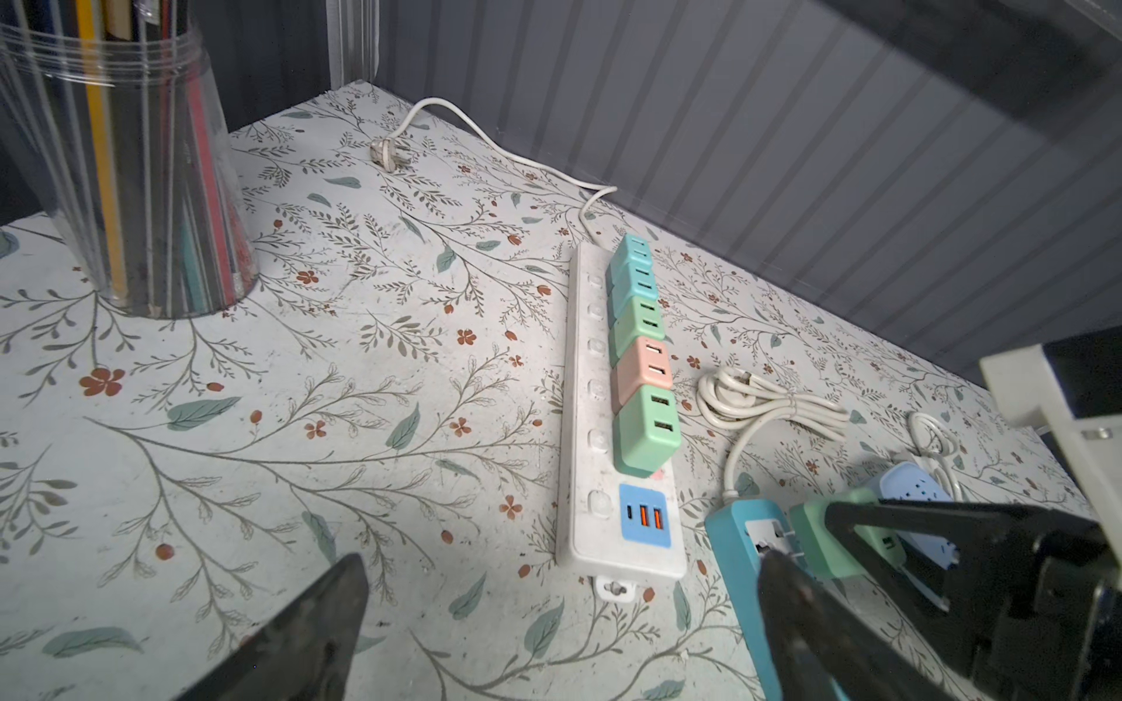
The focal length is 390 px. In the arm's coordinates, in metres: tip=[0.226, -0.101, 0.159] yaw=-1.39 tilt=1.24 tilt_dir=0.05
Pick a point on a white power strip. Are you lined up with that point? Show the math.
White power strip: at (625, 563)
Spot straight below the gripper: (453, 666)
Offset right in the image ≈ 0.086 m
Offset up in the image ≈ 0.044 m
Image right, in the arm's axes = (cos(yaw), sin(yaw)) = (cos(-1.39), sin(-1.39)) = (0.180, -0.984)
Image up, in the arm's axes = (-sin(yaw), cos(yaw)) = (0.984, 0.180)
Move = offset right × image right + offset up × image up = 0.086 × (0.180, -0.984) + 0.044 × (0.984, 0.180) = (0.059, -0.077) m
Goal = tip + move = (0.226, -0.101) + (0.059, -0.077) = (0.285, -0.178) m
Length of the move = √(0.059² + (-0.077)²) = 0.097 m
Lined up (within 0.02 m)? 0.097 ≥ 0.02, so no
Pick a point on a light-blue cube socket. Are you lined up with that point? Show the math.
Light-blue cube socket: at (633, 283)
Spot straight below the gripper: (453, 666)
Offset right in the image ≈ 0.092 m
Offset up in the image ≈ 0.232 m
Image right, in the arm's axes = (cos(yaw), sin(yaw)) = (cos(-1.39), sin(-1.39)) = (0.180, -0.984)
Image up, in the arm's axes = (-sin(yaw), cos(yaw)) = (0.984, 0.180)
Move = offset right × image right + offset up × image up = 0.092 × (0.180, -0.984) + 0.232 × (0.984, 0.180) = (0.245, -0.049) m
Goal = tip + move = (0.226, -0.101) + (0.245, -0.049) = (0.471, -0.150) m
Length of the move = √(0.245² + (-0.049)²) = 0.250 m
Lined up (within 0.02 m)? 0.250 ≥ 0.02, so no
